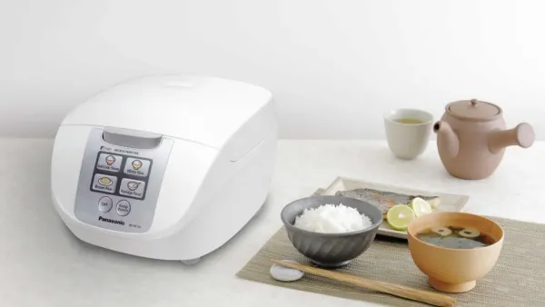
A gripper closing on the fluted gray bowl near <331, 242> needs an opening of about 0.1 m.
The wooden soup bowl near <454, 260> measures 0.1 m across.
The segment joining the wooden soup bowl near <454, 260> and the white rectangular plate near <384, 228> has a length of 0.2 m.
The Euclidean distance from the white rice cooker near <165, 164> to the fluted gray bowl near <331, 242> measures 0.2 m.
